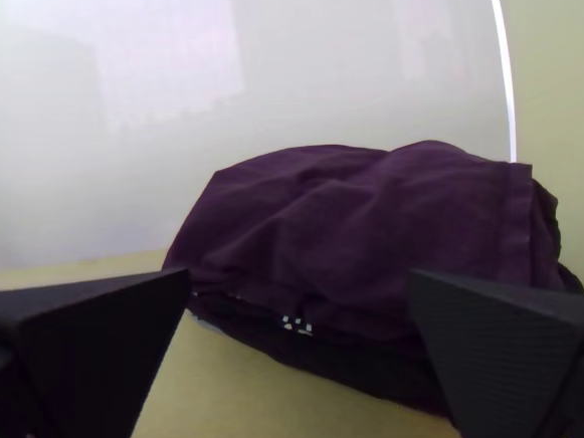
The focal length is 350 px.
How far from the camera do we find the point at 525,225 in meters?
0.158

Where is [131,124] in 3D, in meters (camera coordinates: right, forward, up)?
(-0.316, 0.605, 0.180)

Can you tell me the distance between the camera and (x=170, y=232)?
681mm

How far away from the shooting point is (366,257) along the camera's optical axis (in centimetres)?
18.3

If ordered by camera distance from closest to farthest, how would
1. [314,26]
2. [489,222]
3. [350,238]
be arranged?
[489,222] < [350,238] < [314,26]

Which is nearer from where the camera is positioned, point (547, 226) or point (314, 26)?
point (547, 226)

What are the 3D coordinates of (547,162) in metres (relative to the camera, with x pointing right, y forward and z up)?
(0.649, 0.694, 0.131)

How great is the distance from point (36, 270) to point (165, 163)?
0.354m

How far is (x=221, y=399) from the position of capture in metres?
0.245

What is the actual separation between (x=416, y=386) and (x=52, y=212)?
2.574 feet

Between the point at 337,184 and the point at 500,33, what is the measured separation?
0.677 metres

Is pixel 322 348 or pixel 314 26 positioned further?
pixel 314 26

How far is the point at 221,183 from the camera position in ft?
1.018

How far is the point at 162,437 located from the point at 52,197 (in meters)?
0.651

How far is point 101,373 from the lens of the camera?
0.059m

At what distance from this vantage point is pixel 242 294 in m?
0.242

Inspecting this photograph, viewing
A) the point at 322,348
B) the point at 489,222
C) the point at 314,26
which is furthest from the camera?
the point at 314,26

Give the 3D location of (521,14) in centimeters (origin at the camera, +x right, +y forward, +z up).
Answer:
(53.0, 55.9, 46.1)

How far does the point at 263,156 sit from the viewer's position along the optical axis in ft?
1.151

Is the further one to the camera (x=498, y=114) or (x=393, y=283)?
(x=498, y=114)

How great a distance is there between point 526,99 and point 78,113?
99.0 cm

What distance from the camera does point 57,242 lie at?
676 mm

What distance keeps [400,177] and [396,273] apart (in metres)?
0.078
